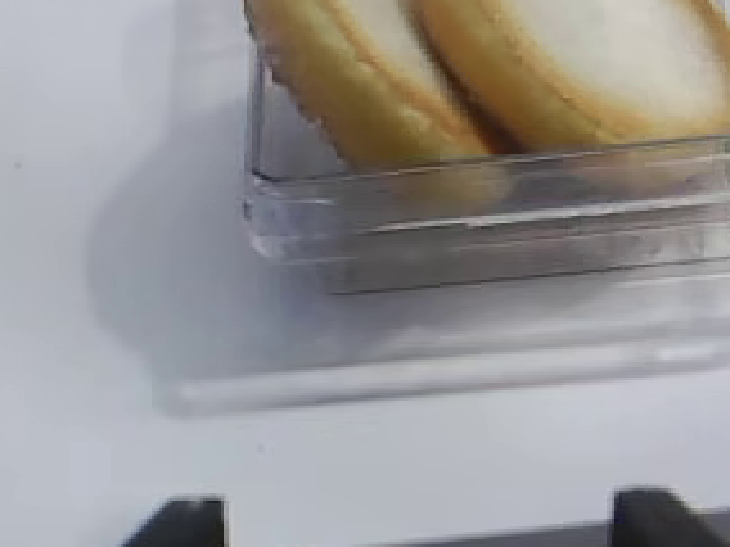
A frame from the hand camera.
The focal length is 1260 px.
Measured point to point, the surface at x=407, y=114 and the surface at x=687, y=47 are 8 centimeters apart.
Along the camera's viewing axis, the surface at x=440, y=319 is 31 centimeters out.
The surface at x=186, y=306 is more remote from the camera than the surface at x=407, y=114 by 6 centimeters.
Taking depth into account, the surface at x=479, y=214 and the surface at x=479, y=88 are 3 centimeters apart.
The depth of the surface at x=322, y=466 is 29 centimeters.
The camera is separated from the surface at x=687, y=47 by 31 centimeters.
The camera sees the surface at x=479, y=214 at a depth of 28 centimeters.
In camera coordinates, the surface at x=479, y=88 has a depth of 29 centimeters.
